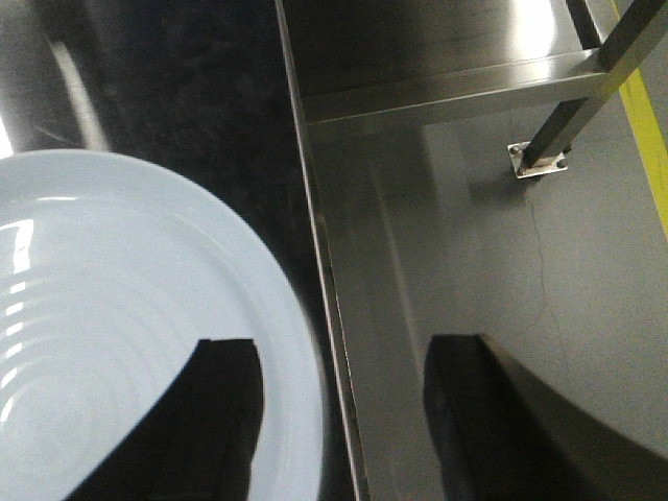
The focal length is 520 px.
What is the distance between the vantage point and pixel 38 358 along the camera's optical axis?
0.171 metres

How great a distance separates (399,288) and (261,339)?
0.829 metres

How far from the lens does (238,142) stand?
20.3cm

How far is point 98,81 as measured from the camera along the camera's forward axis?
0.215m

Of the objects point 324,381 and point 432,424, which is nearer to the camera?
point 432,424

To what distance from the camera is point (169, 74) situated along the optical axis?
21.4 centimetres

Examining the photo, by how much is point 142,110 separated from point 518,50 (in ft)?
1.957

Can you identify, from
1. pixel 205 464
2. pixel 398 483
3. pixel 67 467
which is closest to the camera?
pixel 205 464

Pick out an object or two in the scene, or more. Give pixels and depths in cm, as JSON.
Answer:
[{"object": "steel frame leg", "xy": [565, 126], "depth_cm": 78.9}]

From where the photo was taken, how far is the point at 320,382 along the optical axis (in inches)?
6.38

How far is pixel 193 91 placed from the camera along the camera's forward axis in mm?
211

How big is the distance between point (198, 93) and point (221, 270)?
77mm

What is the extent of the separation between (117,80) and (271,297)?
116mm

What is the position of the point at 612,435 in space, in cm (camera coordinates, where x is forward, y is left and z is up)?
(7.8, -4.0, -3.0)

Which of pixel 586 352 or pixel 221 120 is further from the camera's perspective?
pixel 586 352

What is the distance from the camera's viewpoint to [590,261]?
98.2 centimetres

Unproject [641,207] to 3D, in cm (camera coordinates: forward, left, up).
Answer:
(100.5, -57.7, 5.0)

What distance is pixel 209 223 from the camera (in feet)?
0.586
